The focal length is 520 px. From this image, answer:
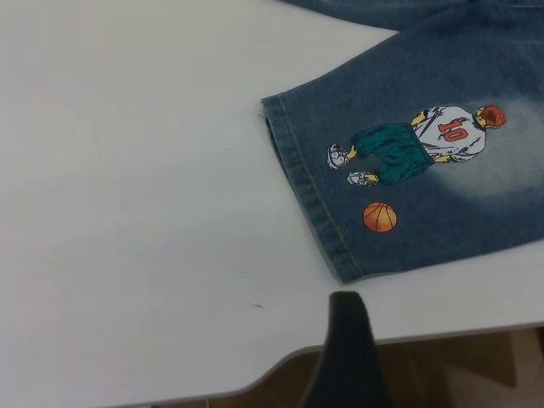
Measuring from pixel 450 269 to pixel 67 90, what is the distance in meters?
0.349

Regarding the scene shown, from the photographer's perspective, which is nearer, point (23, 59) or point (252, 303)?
point (252, 303)

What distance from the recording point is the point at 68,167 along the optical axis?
1.368ft

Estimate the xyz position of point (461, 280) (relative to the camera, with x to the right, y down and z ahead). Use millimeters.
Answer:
(120, 47, 343)

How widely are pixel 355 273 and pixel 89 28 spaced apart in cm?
34.6

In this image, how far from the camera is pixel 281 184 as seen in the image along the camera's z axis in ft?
1.287

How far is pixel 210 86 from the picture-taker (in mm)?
448

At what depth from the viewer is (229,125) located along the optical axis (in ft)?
1.394

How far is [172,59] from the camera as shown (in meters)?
0.467

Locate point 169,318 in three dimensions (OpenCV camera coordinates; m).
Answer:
(-0.072, 0.072, 0.345)

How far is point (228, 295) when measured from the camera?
35.0 cm

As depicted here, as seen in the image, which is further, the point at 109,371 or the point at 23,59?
the point at 23,59

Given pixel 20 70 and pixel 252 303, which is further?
pixel 20 70

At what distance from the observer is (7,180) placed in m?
0.416

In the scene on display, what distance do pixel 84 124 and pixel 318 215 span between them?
21.5 cm

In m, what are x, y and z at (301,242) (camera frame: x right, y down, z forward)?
(0.016, 0.024, 0.366)

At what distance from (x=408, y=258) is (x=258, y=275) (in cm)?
10.2

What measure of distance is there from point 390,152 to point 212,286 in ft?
0.548

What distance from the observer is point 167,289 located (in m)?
0.356

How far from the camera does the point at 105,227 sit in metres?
0.386

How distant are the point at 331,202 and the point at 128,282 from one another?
0.154 meters
